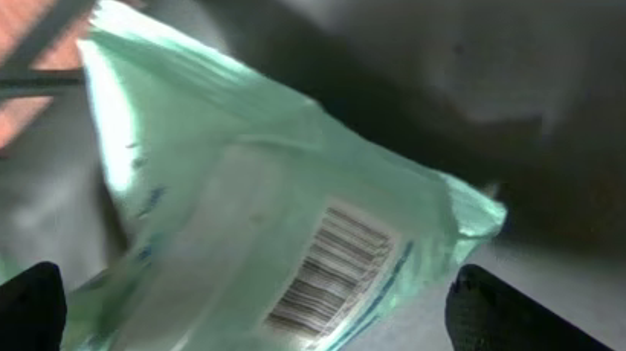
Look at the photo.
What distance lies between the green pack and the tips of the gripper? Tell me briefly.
Something like 0.019 meters.
